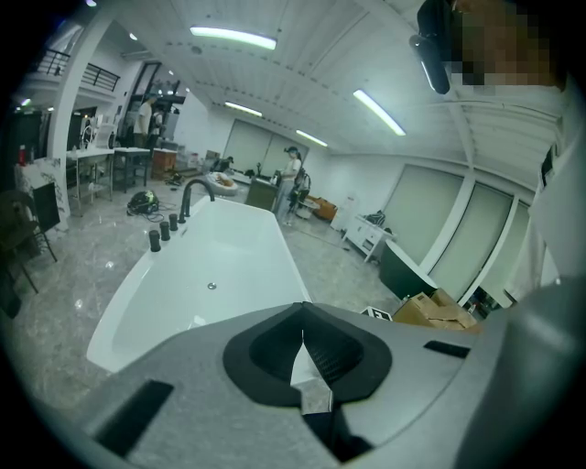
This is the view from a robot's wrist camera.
Going by depth from the camera, is pixel x=259, y=216 the nearer one relative to pixel x=359, y=208?
Answer:
Yep
depth from camera for pixel x=416, y=250
Answer:
About 2.37 m
Give the 3D distance separating pixel x=349, y=183 and pixel x=359, y=208.
Answer:
About 1.12 m
Tell me if pixel x=234, y=264 is nearer to the camera than 1 m.
Answer:
Nope
Estimate the camera's range to pixel x=349, y=183.
Answer:
About 4.50 m
Would pixel x=358, y=237 be more than 7 m from the camera in this shot?
Answer:
Nope
